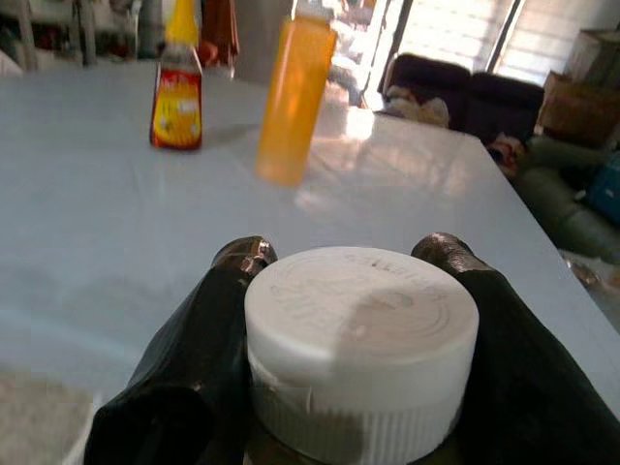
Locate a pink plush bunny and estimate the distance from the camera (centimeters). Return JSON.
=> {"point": null, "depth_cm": null}
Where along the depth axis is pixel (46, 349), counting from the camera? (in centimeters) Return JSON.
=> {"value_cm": 19.6}
